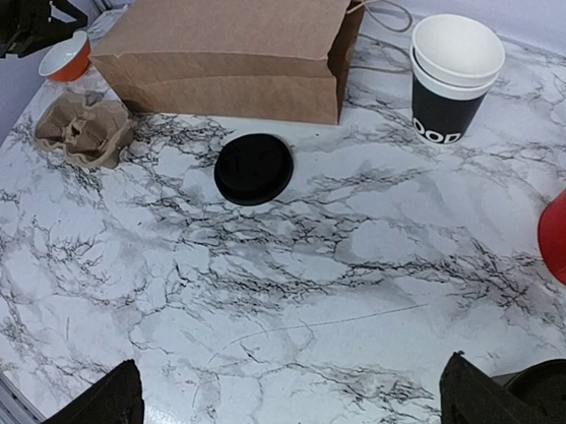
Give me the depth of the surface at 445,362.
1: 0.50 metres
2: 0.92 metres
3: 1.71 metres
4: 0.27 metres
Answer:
4
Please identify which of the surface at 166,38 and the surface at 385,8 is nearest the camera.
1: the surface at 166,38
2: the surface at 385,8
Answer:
1
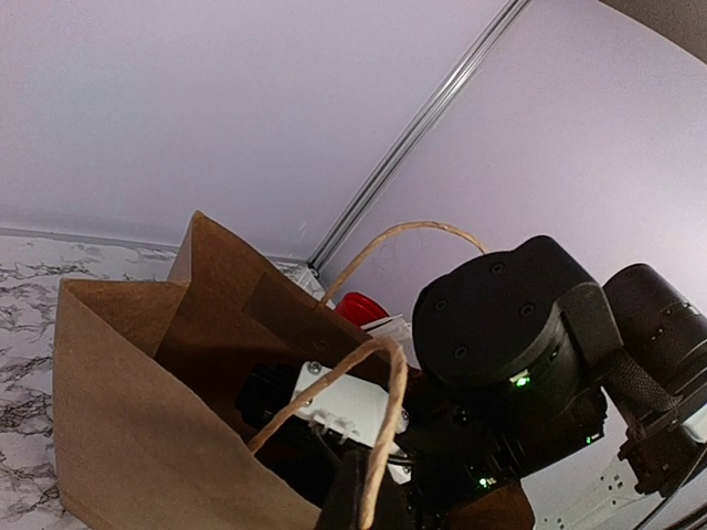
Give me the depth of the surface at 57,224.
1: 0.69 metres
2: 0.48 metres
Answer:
2
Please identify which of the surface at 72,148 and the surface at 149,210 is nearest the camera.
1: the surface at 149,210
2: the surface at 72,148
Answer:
2
